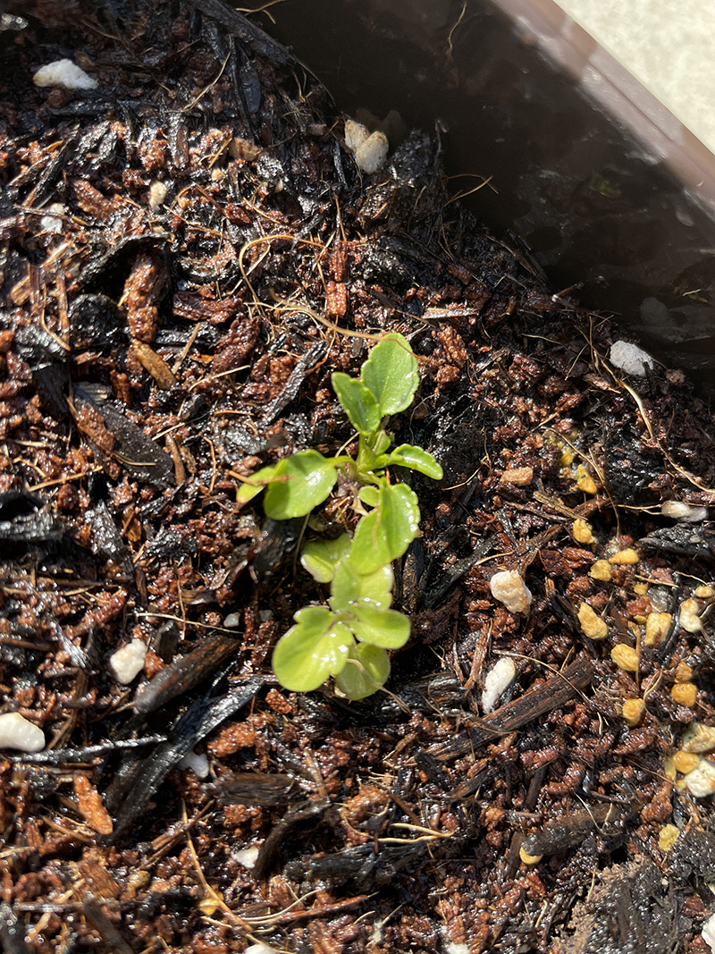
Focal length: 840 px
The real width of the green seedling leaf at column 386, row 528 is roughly 0.6 cm.
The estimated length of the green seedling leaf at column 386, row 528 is 1.0 cm.
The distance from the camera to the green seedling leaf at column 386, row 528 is 8.8 cm.
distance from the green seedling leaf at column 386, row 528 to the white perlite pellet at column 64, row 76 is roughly 6.8 cm
